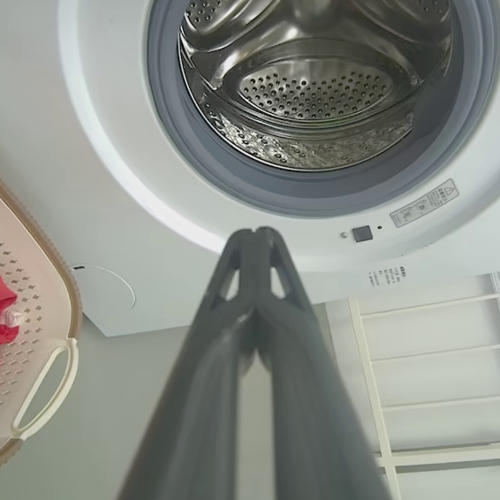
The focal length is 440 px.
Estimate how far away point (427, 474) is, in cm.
193.2
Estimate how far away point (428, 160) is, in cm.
47.9
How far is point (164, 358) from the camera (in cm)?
89.9
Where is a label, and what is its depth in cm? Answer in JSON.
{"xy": [443, 194], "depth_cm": 50.3}
